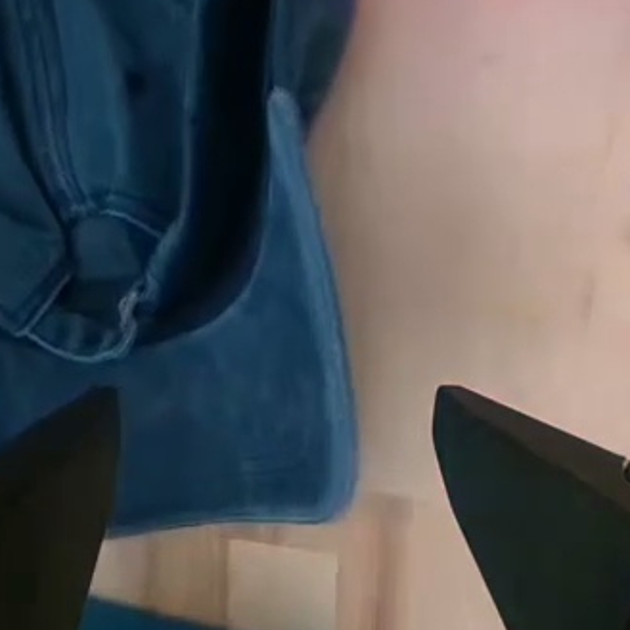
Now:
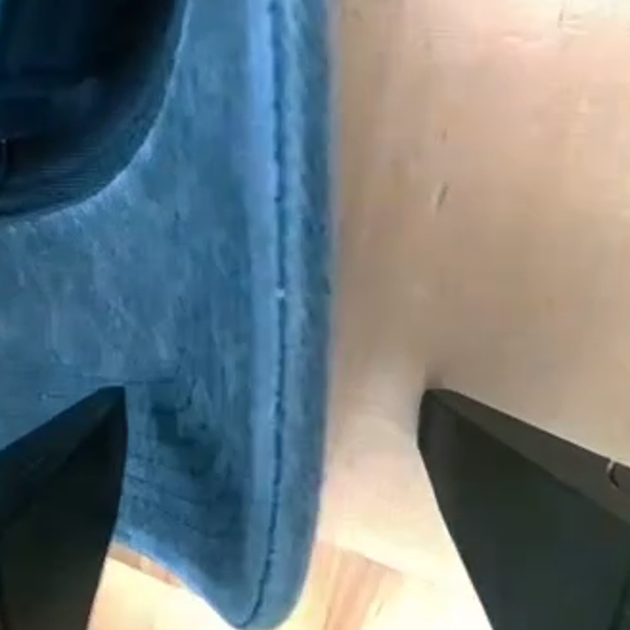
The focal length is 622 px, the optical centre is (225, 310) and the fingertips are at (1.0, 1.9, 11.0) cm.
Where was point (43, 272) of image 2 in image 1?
[185, 368]
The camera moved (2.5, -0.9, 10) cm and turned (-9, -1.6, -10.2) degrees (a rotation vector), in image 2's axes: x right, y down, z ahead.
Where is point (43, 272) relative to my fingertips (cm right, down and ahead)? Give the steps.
Match in image 1: (185, 368)
Lens distortion: small
With the camera's turn undone = (185, 368) rotated by (9, 1.6, 10.2) degrees = (201, 264)
Disparity in x = 201 - 43 = 158 px
Pixels from centre = 201 - 225 = -24 px
Depth = (focal length × move right - pixels from centre × move ahead) / disparity = (622 × 2.5 - (-24) × 10) / 158 = (1555 - (-240)) / 158 = 1795 / 158 = 11.4 cm
Right of the camera = (x - centre x) × depth / focal length = (43 - 225) × 11.4 / 622 = -3.3 cm
Down from the camera = (y - centre y) × depth / focal length = (272 - 310) × 11.4 / 622 = -0.7 cm
From the fingertips = (right, down, depth) - fingertips = (-3.3, -0.7, 11.4) - (1.0, 1.9, 11.0) = (-4.3, -2.6, 0.4) cm
If I closed now, would that point be between the fingertips? no
